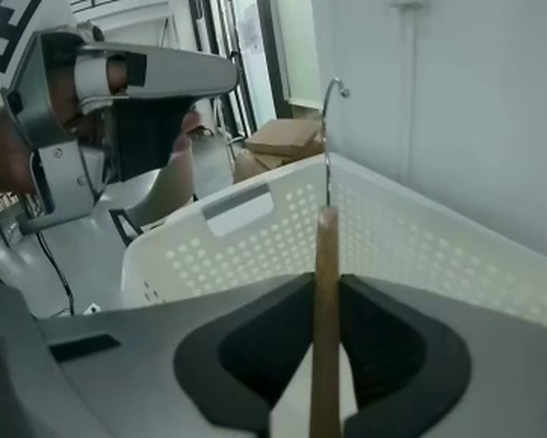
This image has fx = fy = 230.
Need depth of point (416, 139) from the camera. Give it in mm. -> Estimated at 524 millimeters.
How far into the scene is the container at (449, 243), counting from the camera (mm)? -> The depth is 165 millimeters.
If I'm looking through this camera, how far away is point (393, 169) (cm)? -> Close to 66.2 centimeters.
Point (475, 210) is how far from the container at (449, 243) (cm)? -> Somewhere around 47.4 centimeters.
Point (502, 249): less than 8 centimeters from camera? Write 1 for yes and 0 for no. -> 0
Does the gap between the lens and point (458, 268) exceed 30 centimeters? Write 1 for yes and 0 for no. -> 0
